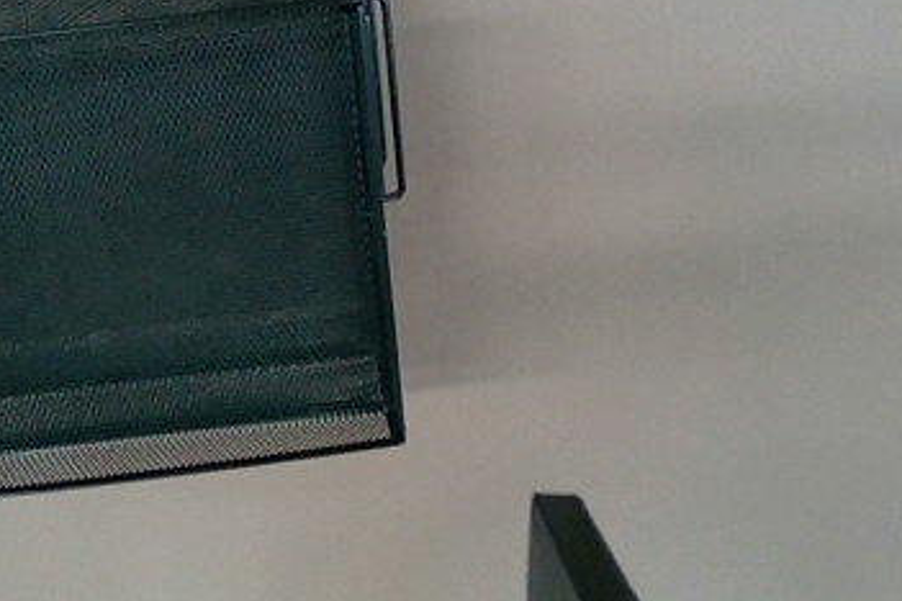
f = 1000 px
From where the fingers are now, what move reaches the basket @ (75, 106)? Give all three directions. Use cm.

left 11.5 cm; up 4.2 cm; forward 39.0 cm

